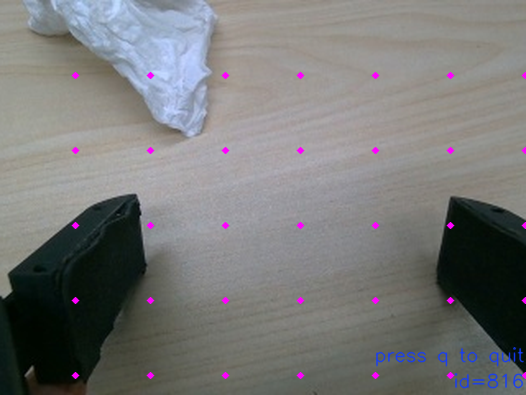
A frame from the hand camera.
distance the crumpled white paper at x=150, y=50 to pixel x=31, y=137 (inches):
2.0
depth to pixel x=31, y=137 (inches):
4.9
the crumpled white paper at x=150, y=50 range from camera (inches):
4.8
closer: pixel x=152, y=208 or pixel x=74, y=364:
pixel x=74, y=364
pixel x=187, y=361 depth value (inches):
3.6
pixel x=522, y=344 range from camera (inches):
2.7
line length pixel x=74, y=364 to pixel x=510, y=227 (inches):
3.4
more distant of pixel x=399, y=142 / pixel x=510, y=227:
pixel x=399, y=142
